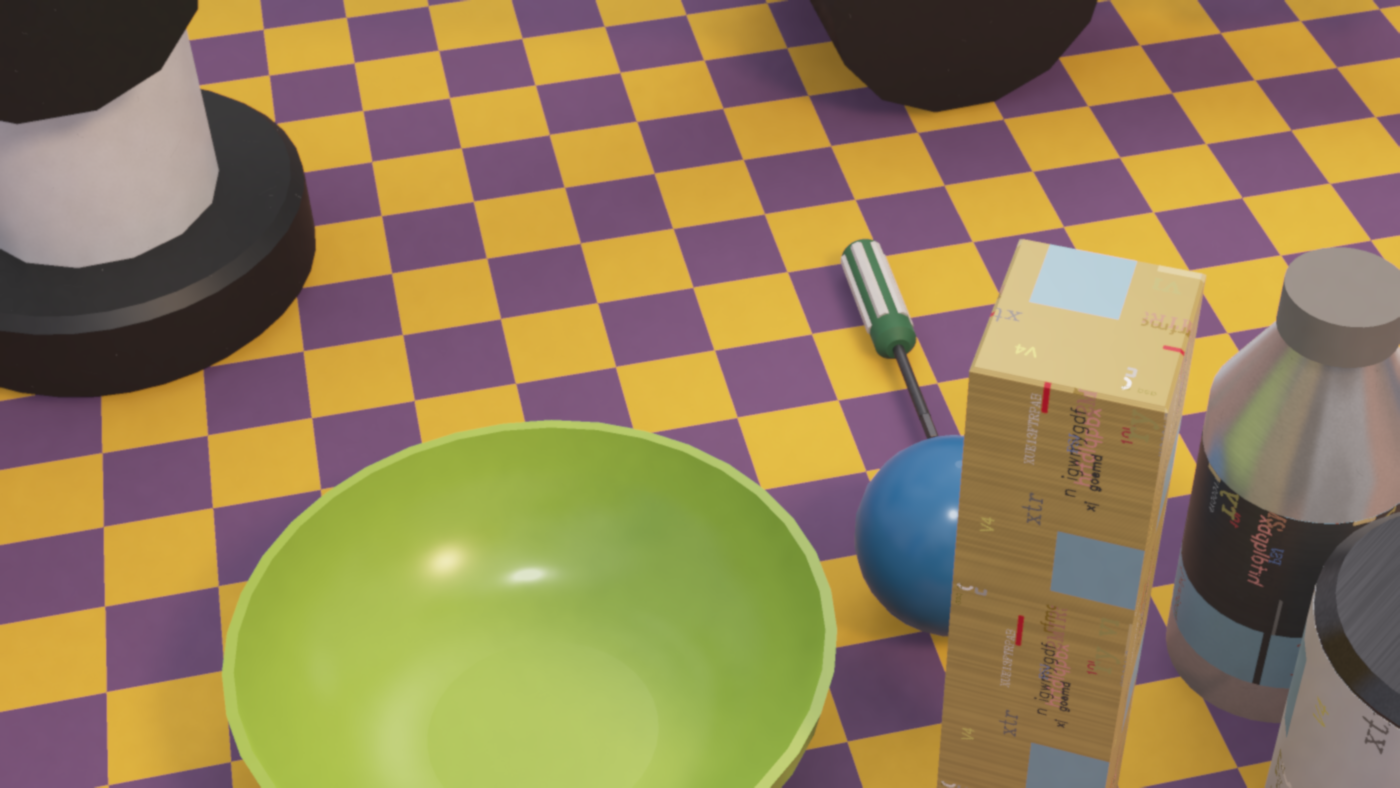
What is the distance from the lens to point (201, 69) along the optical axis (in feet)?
2.729

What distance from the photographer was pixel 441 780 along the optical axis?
1.878 ft

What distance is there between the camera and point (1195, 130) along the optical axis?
2.573ft

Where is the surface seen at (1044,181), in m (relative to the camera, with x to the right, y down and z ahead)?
(0.124, -0.076, 0.764)

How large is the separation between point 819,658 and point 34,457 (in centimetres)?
27.4

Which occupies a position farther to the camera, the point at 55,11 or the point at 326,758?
the point at 55,11

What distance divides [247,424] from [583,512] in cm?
13.0

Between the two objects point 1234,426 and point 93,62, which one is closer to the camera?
point 1234,426

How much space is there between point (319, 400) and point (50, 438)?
0.281 feet

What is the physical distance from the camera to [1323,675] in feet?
1.538

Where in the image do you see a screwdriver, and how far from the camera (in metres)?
[885,315], 0.691 metres

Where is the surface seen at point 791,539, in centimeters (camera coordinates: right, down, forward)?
(2.5, 4.0, 57.9)

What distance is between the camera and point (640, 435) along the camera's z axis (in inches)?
23.96

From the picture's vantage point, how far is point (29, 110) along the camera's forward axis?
0.627m

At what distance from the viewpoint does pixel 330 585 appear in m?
0.596

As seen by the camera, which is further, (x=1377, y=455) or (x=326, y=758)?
(x=326, y=758)

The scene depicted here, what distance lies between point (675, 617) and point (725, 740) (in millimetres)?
46

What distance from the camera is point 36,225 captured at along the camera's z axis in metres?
0.679
